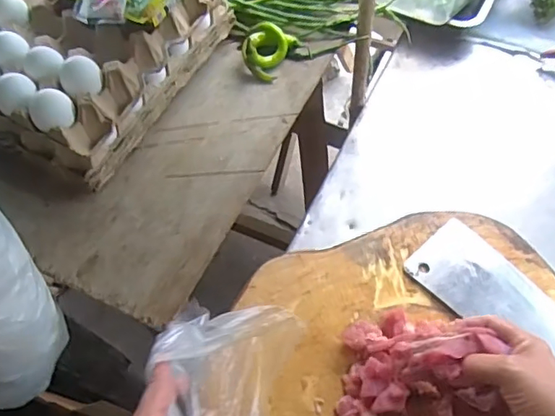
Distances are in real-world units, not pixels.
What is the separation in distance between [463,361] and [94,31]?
51.6cm

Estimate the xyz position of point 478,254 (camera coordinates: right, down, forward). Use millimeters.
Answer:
(227, 53, 601)

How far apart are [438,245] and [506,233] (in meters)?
0.082

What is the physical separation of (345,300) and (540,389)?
0.216 m

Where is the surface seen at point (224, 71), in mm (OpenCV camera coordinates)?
(-69, -177, 692)

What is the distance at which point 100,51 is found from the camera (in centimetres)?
60.2

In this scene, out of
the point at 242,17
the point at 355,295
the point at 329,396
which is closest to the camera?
the point at 329,396

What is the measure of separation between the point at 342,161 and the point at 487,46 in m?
0.331

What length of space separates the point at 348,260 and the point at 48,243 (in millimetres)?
332

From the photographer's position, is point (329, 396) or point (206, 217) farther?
point (206, 217)

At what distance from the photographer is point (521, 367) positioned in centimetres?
42.2

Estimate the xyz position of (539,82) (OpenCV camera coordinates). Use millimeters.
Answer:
(416, -199, 845)

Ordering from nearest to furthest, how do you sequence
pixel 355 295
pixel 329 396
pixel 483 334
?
pixel 483 334, pixel 329 396, pixel 355 295

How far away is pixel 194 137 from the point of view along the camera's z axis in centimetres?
64.6

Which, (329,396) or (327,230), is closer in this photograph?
(329,396)

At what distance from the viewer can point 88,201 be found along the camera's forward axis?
60.6 cm

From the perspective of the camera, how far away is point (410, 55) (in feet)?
2.871

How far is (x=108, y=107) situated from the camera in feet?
1.856

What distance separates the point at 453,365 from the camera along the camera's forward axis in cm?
45.4

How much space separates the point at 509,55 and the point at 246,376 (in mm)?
687

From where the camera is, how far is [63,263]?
56.2 centimetres

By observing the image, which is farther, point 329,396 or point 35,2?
point 35,2

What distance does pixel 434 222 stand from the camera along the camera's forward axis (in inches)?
24.62
